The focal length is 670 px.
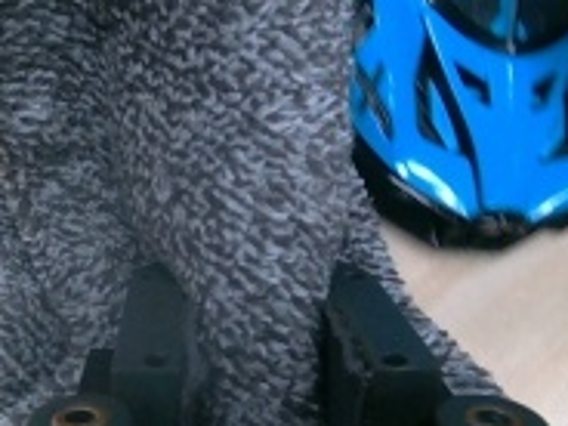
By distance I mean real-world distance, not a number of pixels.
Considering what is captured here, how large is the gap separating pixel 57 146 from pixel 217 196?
0.026m

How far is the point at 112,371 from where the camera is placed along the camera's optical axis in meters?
0.067

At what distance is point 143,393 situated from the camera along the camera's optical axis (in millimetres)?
67

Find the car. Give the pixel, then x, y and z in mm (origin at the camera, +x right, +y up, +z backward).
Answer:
(501, 103), at (39, 20, -133)

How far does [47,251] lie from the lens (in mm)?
88

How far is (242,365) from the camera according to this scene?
0.248ft

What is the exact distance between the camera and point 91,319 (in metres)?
0.089

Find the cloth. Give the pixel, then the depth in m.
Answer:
[146,118], 0.082 m

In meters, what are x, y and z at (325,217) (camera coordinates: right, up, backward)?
(0.004, -0.001, -0.080)

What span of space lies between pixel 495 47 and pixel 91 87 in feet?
0.264

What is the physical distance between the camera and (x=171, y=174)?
0.080 meters

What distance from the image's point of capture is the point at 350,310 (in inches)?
3.12

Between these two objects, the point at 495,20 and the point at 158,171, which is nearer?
the point at 158,171

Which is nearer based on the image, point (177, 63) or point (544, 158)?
point (177, 63)

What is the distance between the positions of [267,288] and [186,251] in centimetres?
1.1

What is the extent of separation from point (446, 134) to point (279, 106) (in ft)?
0.198

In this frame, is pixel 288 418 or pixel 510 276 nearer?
pixel 288 418

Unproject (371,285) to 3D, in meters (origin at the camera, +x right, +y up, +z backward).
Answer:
(0.011, -0.009, -0.087)

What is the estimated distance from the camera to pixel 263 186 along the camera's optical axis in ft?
0.252
